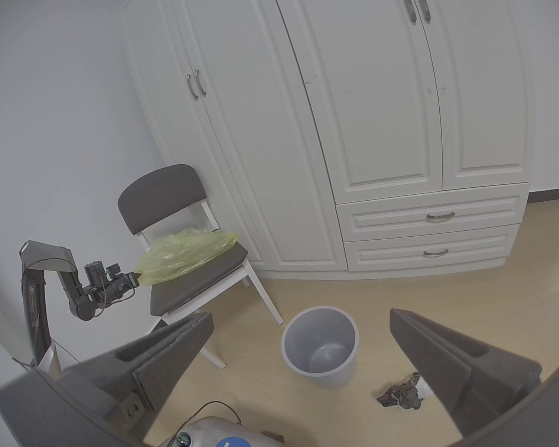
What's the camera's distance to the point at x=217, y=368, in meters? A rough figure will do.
It's roughly 0.73 meters from the lens.
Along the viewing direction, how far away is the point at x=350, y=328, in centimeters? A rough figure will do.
About 52 centimeters from the camera.
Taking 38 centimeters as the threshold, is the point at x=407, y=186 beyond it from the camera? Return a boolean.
true
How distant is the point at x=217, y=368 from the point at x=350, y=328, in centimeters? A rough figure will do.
64 centimeters or so.
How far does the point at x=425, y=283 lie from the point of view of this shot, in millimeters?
Roughly 718 millimeters from the viewpoint.
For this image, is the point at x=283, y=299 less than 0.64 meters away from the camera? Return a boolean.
false
